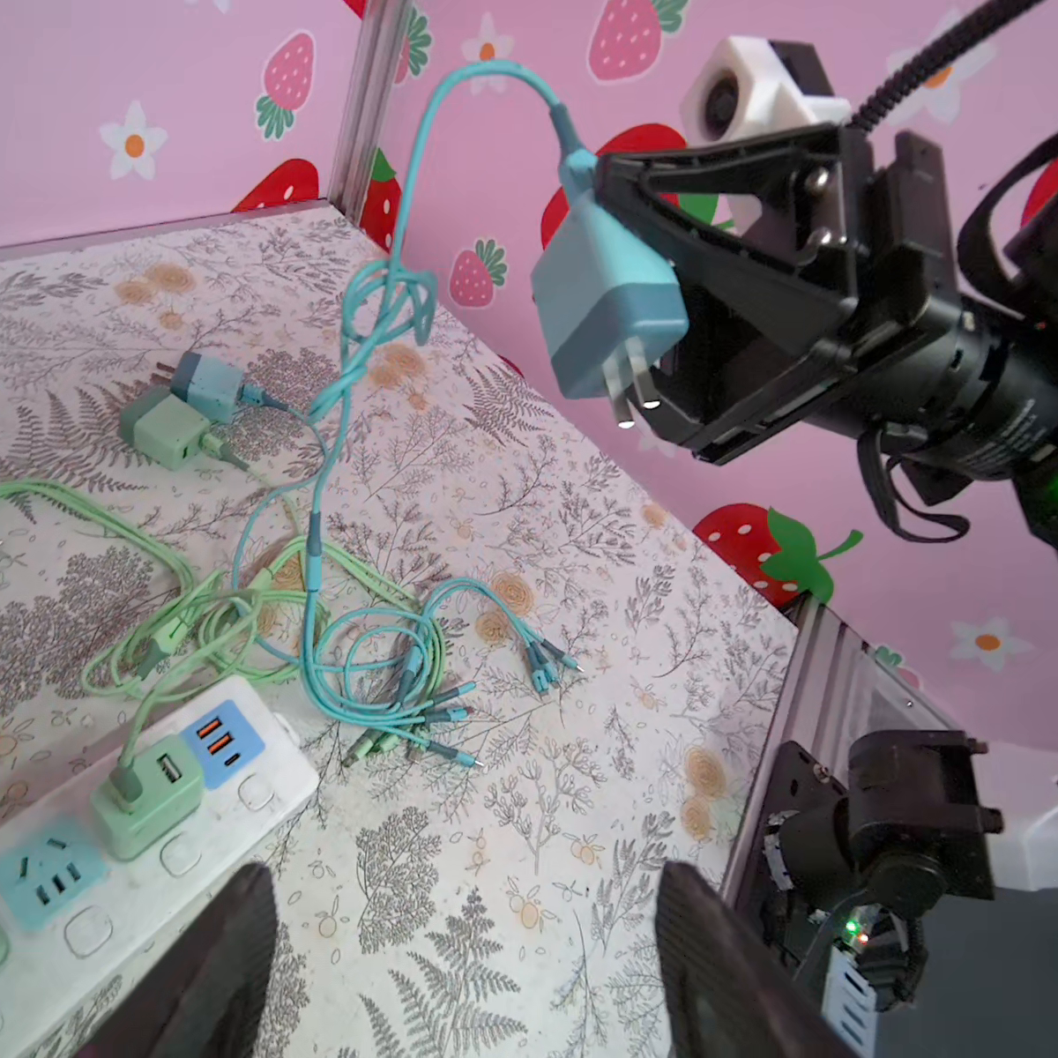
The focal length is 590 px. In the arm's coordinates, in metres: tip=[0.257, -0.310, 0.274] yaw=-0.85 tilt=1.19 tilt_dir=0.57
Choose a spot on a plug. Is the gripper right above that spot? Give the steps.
Plug: at (599, 301)
Going straight down, the gripper lands at: (268, 1025)
Error right in the picture: about 0.031 m
Error up in the picture: about 0.143 m
Picture right, in the arm's axes = (cos(yaw), sin(yaw)) = (cos(-0.85), sin(-0.85)) = (0.660, -0.751)
Picture up, in the arm's axes = (-sin(yaw), cos(yaw)) = (0.751, 0.660)
Move = error right * picture right + error up * picture up = 0.031 * (0.660, -0.751) + 0.143 * (0.751, 0.660) = (0.128, 0.071) m
Target = tip + move = (0.257, -0.310) + (0.128, 0.071) = (0.385, -0.239) m
Length of the move = sqrt(0.128^2 + 0.071^2) = 0.146 m
Lined up (within 0.02 m)? 0.146 >= 0.02, so no
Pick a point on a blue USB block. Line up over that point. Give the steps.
Blue USB block: at (219, 736)
Going straight down, the gripper lands at: (268, 1025)
Error right in the picture: about -0.053 m
Error up in the picture: about 0.113 m
Picture right, in the arm's axes = (cos(yaw), sin(yaw)) = (cos(-0.85), sin(-0.85)) = (0.660, -0.751)
Picture up, in the arm's axes = (-sin(yaw), cos(yaw)) = (0.751, 0.660)
Move = error right * picture right + error up * picture up = -0.053 * (0.660, -0.751) + 0.113 * (0.751, 0.660) = (0.050, 0.114) m
Target = tip + move = (0.257, -0.310) + (0.050, 0.114) = (0.307, -0.196) m
Length of the move = sqrt(0.050^2 + 0.114^2) = 0.124 m
Lined up before the move (within 0.02 m)? 0.124 >= 0.02, so no
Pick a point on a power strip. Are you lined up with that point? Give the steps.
Power strip: at (276, 777)
Going straight down, the gripper lands at: (268, 1025)
Error right in the picture: about -0.020 m
Error up in the picture: about 0.097 m
Picture right, in the arm's axes = (cos(yaw), sin(yaw)) = (cos(-0.85), sin(-0.85)) = (0.660, -0.751)
Picture up, in the arm's axes = (-sin(yaw), cos(yaw)) = (0.751, 0.660)
Move = error right * picture right + error up * picture up = -0.020 * (0.660, -0.751) + 0.097 * (0.751, 0.660) = (0.060, 0.079) m
Target = tip + move = (0.257, -0.310) + (0.060, 0.079) = (0.317, -0.231) m
Length of the move = sqrt(0.060^2 + 0.079^2) = 0.099 m
Lined up (within 0.02 m)? 0.099 >= 0.02, so no
